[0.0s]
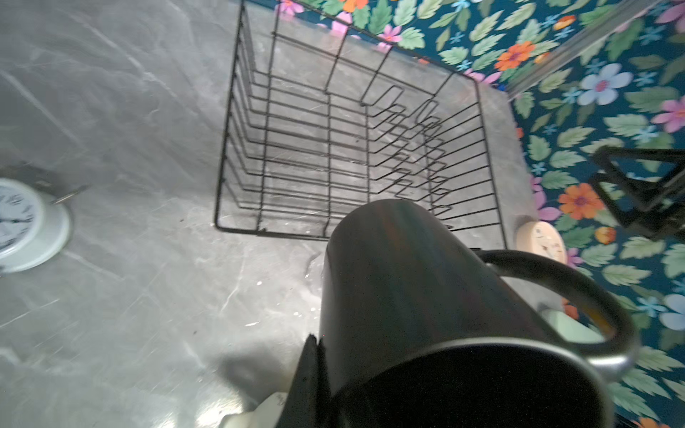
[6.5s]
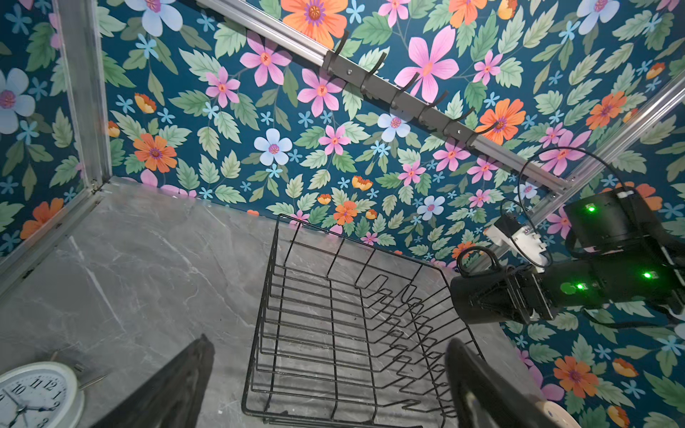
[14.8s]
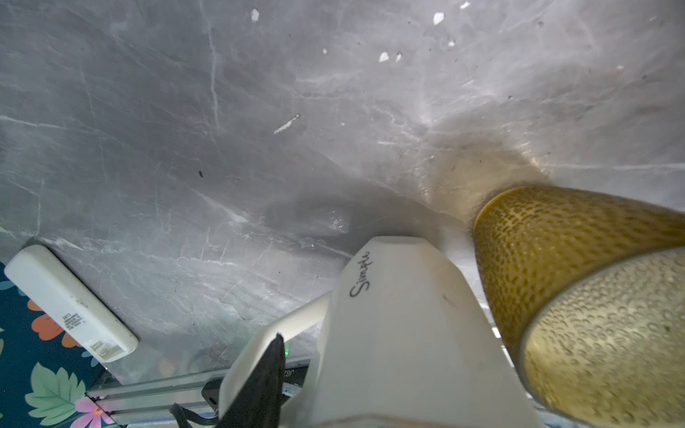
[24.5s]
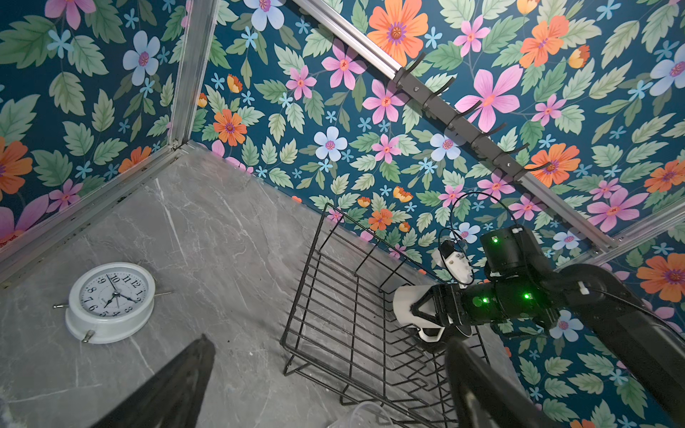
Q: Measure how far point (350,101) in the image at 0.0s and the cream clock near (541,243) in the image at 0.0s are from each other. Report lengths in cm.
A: about 55.2 centimeters
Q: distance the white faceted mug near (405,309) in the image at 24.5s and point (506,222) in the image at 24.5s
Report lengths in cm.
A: about 46.4 centimeters
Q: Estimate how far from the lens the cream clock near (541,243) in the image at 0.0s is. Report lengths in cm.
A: about 57.4 centimeters
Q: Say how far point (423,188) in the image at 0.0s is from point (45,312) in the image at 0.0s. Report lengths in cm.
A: about 59.6 centimeters
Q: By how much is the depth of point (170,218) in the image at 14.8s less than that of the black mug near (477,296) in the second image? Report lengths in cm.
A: 21.7 centimeters
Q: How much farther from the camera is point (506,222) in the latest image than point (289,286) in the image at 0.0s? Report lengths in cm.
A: 35.9 centimeters
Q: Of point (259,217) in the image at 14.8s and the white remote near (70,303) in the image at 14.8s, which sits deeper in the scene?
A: the white remote near (70,303) in the image at 14.8s
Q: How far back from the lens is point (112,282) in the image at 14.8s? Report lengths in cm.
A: about 23.3 centimeters
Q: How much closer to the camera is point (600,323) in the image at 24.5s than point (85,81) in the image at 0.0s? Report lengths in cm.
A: 4.5 centimeters
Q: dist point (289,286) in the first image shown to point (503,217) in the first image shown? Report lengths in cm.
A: about 55.5 centimeters
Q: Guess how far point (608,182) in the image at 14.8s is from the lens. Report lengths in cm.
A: about 12.4 centimeters
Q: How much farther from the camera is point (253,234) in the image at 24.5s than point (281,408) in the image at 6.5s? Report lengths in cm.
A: 16.5 centimeters
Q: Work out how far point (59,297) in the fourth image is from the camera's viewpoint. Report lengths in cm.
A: about 30.3 centimeters
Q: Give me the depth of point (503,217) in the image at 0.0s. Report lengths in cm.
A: about 59.5 centimeters
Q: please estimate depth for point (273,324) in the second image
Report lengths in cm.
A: about 45.8 centimeters
